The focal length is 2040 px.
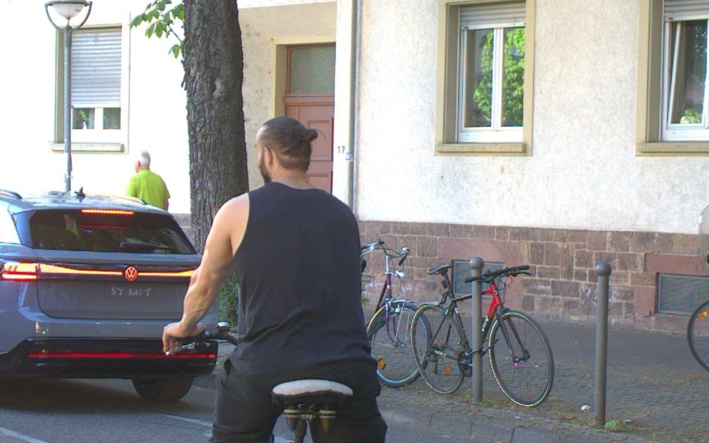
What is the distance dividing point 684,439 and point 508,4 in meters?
10.3

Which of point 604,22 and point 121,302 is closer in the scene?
point 121,302

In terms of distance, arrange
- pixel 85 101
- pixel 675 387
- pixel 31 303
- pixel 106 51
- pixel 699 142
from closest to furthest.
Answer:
pixel 31 303 < pixel 675 387 < pixel 699 142 < pixel 85 101 < pixel 106 51

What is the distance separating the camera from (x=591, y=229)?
21.1 m

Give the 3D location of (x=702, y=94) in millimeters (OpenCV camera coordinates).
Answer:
(3481, -1263, 20549)

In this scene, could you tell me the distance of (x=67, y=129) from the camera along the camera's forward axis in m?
27.3

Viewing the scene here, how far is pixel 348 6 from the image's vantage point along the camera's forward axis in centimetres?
2416

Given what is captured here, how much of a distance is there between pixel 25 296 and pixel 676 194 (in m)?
8.37

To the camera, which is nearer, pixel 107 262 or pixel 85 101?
pixel 107 262

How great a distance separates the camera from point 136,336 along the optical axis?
45.5 ft

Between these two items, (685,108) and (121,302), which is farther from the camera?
(685,108)

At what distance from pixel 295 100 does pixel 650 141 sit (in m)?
6.27

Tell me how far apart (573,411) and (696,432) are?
128 cm

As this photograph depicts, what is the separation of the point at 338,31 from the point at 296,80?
1.06 metres

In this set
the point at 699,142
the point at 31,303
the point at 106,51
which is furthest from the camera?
the point at 106,51

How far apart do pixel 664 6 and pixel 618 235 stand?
7.64 ft

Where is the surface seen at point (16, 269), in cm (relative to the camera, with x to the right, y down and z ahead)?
(-227, 32, 1369)

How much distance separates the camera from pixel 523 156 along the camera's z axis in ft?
71.8

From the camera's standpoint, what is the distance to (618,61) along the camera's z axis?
68.3 ft

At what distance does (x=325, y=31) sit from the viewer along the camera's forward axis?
81.6 feet

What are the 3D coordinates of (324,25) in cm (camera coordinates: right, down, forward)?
(-37, -236, 2476)

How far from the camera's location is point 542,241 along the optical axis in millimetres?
21563

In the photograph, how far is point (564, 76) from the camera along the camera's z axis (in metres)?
21.5
